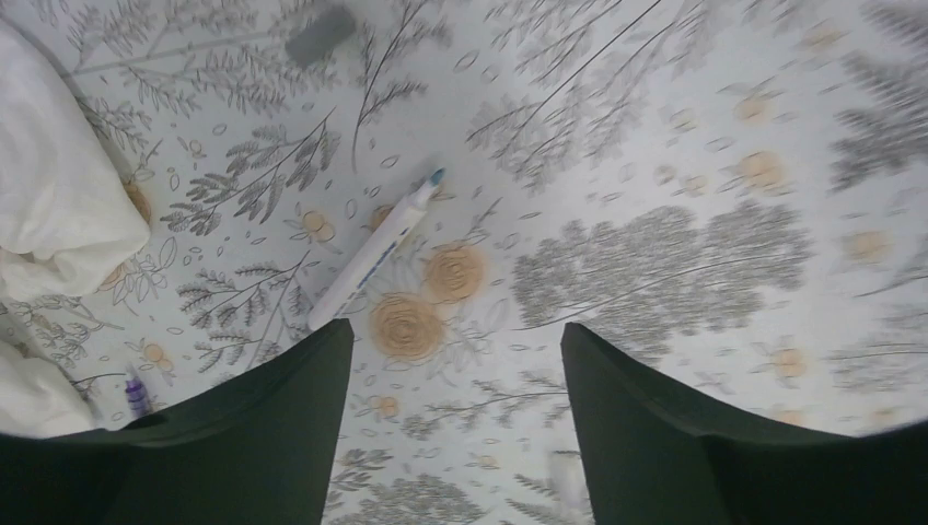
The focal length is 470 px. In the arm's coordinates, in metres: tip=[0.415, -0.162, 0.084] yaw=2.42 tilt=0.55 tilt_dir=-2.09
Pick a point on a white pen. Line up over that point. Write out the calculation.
White pen: at (407, 213)
Going straight down, the gripper lands at: (482, 249)
Error right in the picture ≈ -0.035 m
Error up in the picture ≈ 0.019 m
Picture right, in the arm's axes = (cos(yaw), sin(yaw)) = (cos(2.42), sin(2.42)) = (-0.751, 0.661)
Picture up, in the arm's axes = (-sin(yaw), cos(yaw)) = (-0.661, -0.751)
Move = error right × picture right + error up × picture up = -0.035 × (-0.751, 0.661) + 0.019 × (-0.661, -0.751) = (0.014, -0.037) m
Target = tip + move = (0.415, -0.162) + (0.014, -0.037) = (0.429, -0.199) m
Distance to move = √(0.014² + (-0.037)²) = 0.040 m
Lined up to begin with (within 0.02 m)? 0.040 ≥ 0.02, so no
